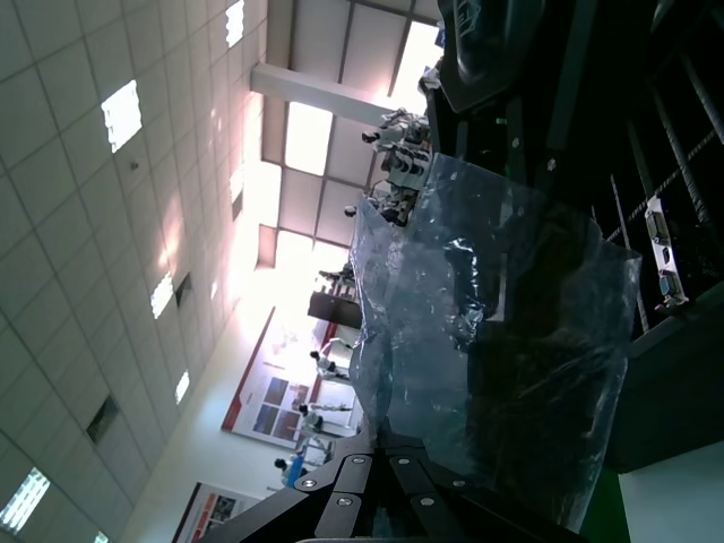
Prompt: How far is pixel (235, 348) from me, looking through this camera (feet)? Roughly is fine.
Response: 26

Prompt: Between pixel (361, 175) and pixel (250, 384), how far is it (feet)? Roughly is fine.
Response: 13

Prompt: what's the real distance pixel (326, 235) to pixel (296, 268)
I need it in feet. Roughly is fine.
Response: 3

Prompt: camera to pixel (326, 235) distance pls
I need it in feet. Roughly is fine.
Response: 27

Prompt: Compare pixel (380, 293) with pixel (296, 268): which one is closer to the camera?
Response: pixel (380, 293)

Prompt: how far is it pixel (380, 293) to pixel (369, 156)
I need it in feet. Roughly is fine.
Response: 23

Prompt: Range to pixel (361, 175) (feet)? Roughly is fine.
Response: 24

Prompt: Estimate the camera's range to pixel (369, 156). I need it in feet. Roughly is fine.
Response: 23

